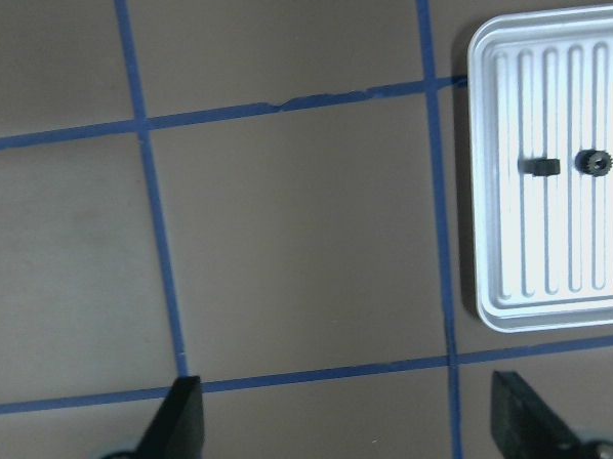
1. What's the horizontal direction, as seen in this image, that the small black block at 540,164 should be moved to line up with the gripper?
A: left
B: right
A: left
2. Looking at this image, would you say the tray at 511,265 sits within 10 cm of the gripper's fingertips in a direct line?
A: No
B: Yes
A: No
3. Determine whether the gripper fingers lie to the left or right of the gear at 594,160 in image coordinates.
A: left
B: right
A: left
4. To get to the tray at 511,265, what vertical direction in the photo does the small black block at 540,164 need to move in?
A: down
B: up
A: down
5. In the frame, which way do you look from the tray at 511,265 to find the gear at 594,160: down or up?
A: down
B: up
B: up
